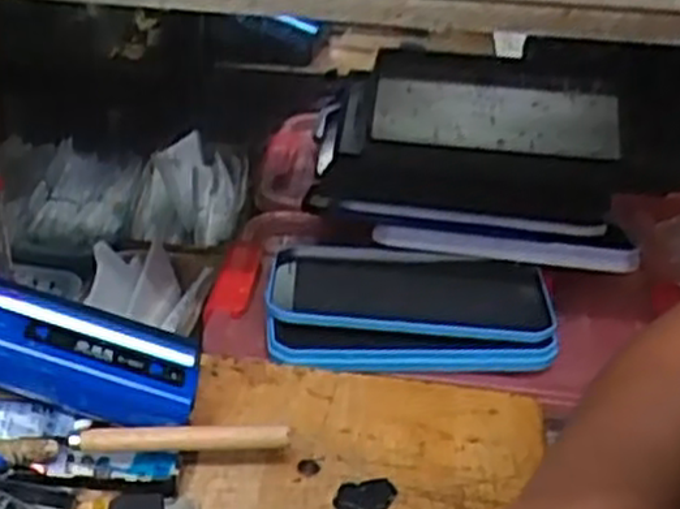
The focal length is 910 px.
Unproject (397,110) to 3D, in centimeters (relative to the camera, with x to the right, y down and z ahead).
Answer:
(3.9, -10.2, 69.4)

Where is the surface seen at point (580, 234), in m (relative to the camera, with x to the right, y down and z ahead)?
(0.150, -0.010, 0.615)

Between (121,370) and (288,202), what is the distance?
33.2 cm

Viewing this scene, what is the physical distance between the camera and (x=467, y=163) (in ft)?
2.14

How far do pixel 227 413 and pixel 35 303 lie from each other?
11.5cm

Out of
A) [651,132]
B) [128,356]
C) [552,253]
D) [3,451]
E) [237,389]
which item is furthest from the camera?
[651,132]

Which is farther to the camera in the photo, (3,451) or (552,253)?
(552,253)

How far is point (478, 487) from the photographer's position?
1.453ft

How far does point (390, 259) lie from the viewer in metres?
0.63

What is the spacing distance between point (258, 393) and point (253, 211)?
27.3 centimetres

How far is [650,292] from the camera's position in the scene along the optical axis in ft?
2.18

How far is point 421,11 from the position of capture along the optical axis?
1.364 feet

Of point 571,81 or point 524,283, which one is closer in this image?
point 524,283

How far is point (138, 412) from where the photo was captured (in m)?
0.44

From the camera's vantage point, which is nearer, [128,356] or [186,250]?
[128,356]

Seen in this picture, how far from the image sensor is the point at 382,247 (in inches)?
24.86

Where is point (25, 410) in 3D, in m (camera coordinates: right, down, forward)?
(-0.155, 0.076, 0.428)

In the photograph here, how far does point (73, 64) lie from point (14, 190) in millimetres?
127

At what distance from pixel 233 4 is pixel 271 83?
0.49 m

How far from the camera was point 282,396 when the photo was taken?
0.49m

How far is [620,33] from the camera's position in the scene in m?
0.41

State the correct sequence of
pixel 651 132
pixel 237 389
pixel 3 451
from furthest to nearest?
1. pixel 651 132
2. pixel 237 389
3. pixel 3 451

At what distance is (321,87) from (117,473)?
0.55 meters
